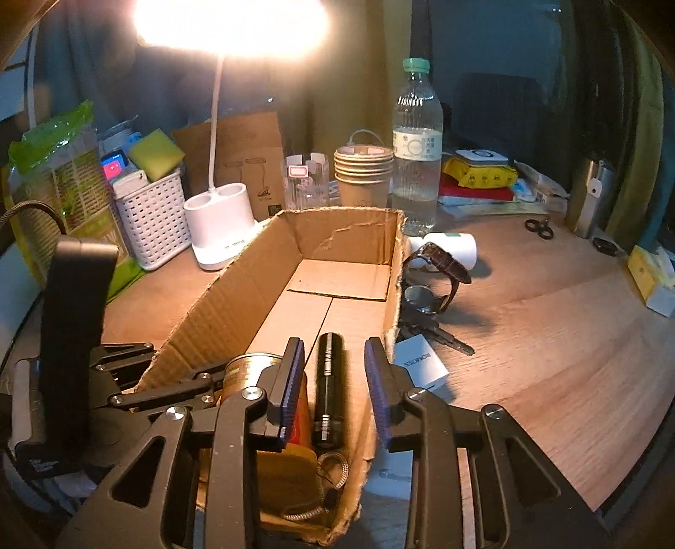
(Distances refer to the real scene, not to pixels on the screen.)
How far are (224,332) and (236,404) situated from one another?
129 millimetres

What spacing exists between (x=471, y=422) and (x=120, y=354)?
20.3 cm

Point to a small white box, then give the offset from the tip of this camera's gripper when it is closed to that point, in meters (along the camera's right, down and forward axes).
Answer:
(418, 368), offset (0.059, 0.028, 0.040)

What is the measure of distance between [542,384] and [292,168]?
13.51 inches

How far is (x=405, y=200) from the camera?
12.52 inches

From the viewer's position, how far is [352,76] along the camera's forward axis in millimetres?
348

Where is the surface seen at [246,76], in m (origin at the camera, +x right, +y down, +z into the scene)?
(-0.143, -0.327, 0.316)

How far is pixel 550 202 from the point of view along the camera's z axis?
386 millimetres

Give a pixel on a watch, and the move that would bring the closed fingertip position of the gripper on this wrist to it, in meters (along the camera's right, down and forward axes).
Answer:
(442, 267), offset (0.086, -0.044, 0.066)

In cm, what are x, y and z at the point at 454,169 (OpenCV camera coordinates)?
(21.8, -19.2, 40.5)

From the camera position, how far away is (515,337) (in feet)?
0.65

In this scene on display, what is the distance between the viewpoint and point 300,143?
431 mm

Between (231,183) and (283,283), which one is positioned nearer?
(283,283)

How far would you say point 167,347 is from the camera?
13.6 centimetres

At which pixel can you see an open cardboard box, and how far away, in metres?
(236, 292), 0.203 metres

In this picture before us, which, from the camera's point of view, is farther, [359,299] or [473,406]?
[359,299]

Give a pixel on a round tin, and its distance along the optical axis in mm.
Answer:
(249, 368), 135 mm

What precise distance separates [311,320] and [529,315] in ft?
0.75

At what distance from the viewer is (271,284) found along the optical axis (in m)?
0.25

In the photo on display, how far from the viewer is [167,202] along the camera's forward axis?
11.42 inches

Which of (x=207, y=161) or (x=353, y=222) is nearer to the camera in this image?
(x=353, y=222)

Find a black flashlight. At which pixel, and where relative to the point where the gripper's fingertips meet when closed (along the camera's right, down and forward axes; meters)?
(329, 393), offset (-0.004, 0.040, 0.030)
